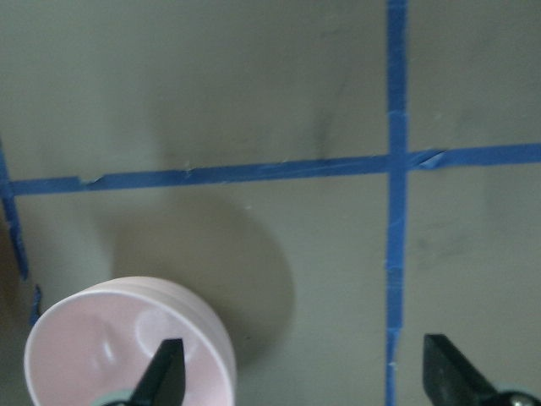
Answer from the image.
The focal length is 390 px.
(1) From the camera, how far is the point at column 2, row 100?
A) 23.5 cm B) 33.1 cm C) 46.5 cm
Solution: A) 23.5 cm
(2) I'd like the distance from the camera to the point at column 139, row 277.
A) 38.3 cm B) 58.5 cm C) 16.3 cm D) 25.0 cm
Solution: D) 25.0 cm
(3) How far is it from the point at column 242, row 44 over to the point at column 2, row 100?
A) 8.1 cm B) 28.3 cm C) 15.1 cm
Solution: C) 15.1 cm
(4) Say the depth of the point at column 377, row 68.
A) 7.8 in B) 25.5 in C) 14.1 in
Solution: A) 7.8 in
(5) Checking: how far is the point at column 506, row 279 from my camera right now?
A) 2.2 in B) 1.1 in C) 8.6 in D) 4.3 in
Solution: C) 8.6 in
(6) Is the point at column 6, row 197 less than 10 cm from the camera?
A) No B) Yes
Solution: A) No
